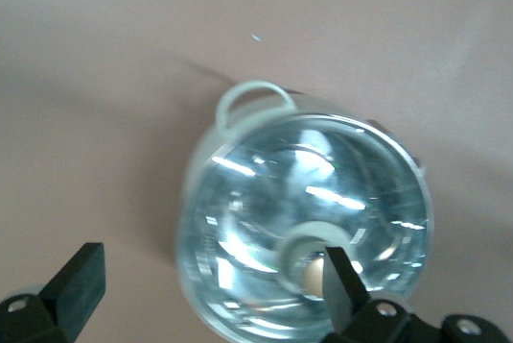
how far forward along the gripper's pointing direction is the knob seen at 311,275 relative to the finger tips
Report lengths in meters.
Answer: In the gripper's forward direction, the gap from the tips to the knob seen at 311,275 measures 0.121 m.
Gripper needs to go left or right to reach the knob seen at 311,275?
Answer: Relative to my fingers, the knob seen at 311,275 is on my right.
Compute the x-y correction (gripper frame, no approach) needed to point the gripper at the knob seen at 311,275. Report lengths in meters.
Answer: In gripper coordinates, pointing the fingers straight at the knob seen at 311,275 calls for a shift of 0.068 m right and 0.066 m down.
